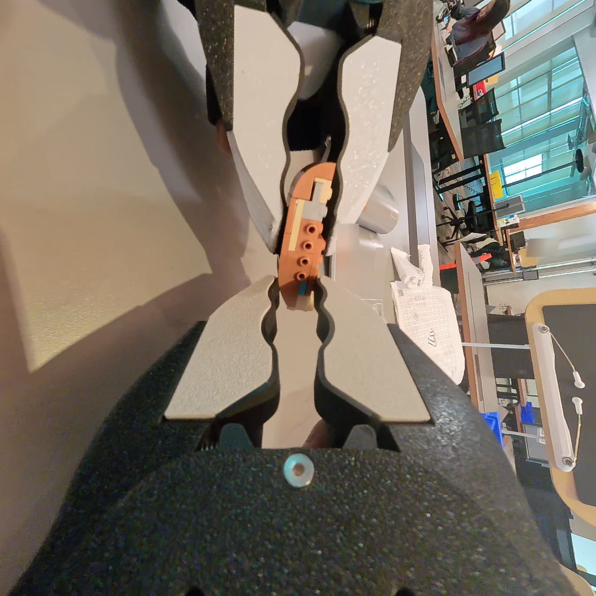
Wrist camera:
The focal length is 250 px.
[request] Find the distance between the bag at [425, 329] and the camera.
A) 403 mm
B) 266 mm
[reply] A
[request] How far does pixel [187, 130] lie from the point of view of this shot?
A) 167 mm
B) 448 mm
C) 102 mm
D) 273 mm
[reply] A
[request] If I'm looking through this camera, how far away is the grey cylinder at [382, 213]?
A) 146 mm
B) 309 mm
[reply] B
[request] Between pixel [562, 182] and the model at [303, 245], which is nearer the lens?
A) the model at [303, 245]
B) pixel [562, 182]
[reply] A
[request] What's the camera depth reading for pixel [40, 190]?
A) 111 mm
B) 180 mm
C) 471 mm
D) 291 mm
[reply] A
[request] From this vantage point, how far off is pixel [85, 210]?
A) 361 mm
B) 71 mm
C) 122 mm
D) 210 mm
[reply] C
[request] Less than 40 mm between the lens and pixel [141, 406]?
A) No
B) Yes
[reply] A
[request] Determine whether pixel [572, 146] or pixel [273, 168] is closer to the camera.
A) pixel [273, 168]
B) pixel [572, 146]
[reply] A
